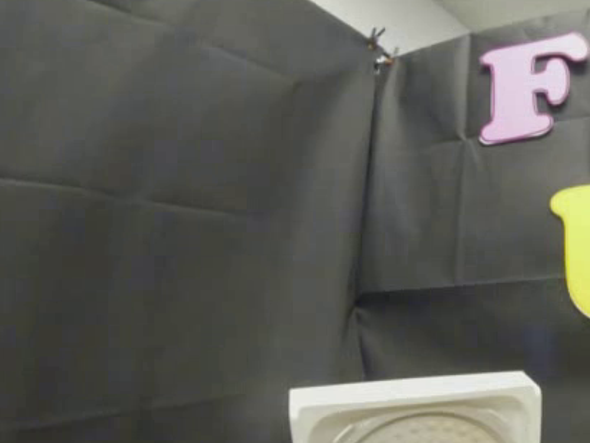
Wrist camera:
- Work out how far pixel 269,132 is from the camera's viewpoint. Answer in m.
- approximately 1.160 meters
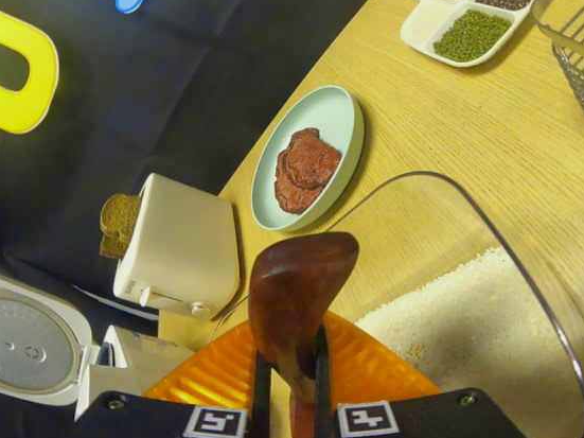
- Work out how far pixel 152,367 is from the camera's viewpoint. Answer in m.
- approximately 0.321 meters
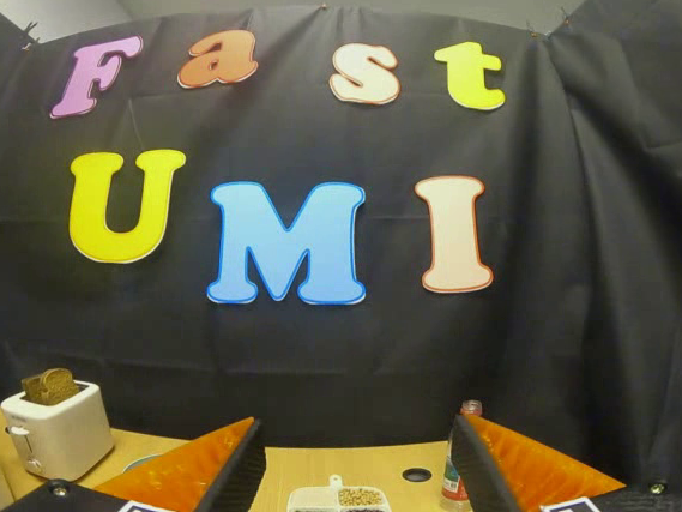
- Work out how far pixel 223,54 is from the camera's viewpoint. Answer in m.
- approximately 0.943 meters
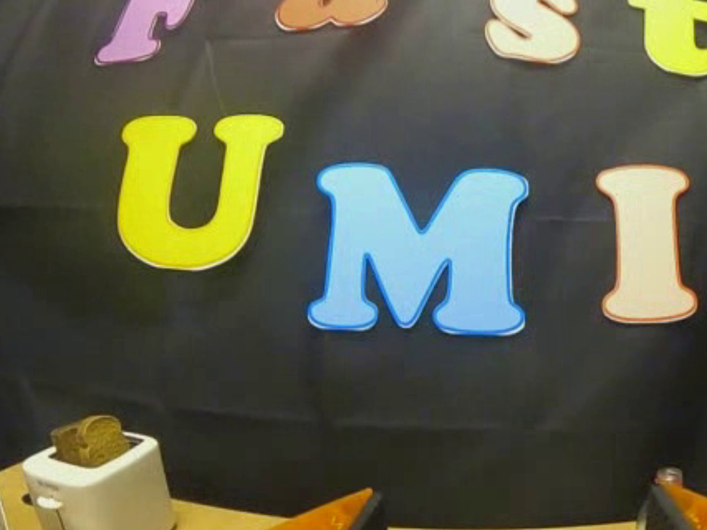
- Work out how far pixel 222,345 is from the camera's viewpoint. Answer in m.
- approximately 0.897 meters
